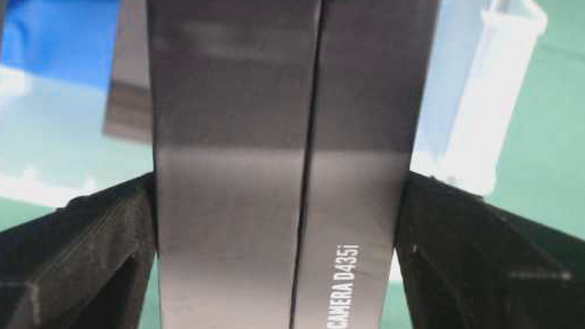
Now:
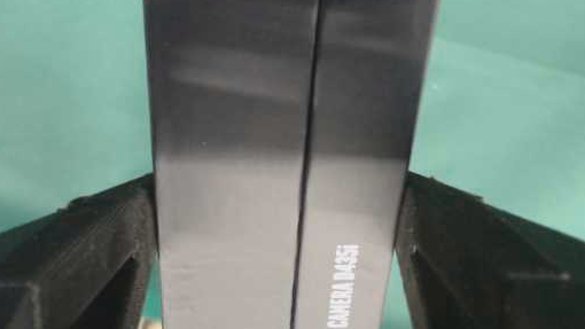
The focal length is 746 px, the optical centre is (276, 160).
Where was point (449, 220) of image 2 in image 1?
on the gripper
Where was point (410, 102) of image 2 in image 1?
moved
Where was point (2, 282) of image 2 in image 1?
on the gripper
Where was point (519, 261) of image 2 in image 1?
on the gripper
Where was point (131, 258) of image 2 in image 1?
on the gripper
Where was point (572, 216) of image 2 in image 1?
out of view
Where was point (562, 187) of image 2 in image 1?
out of view
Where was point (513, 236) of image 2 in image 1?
on the gripper
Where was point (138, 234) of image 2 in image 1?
on the gripper
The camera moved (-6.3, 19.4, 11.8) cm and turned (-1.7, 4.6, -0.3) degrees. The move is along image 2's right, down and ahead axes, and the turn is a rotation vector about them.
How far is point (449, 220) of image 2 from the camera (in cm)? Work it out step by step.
In image 1: it moves with the camera, so can't triangulate
Estimated depth ≈ 11.9 cm
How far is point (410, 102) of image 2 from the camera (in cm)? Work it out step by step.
In image 1: it moved, so can't triangulate
Estimated depth ≈ 12.7 cm
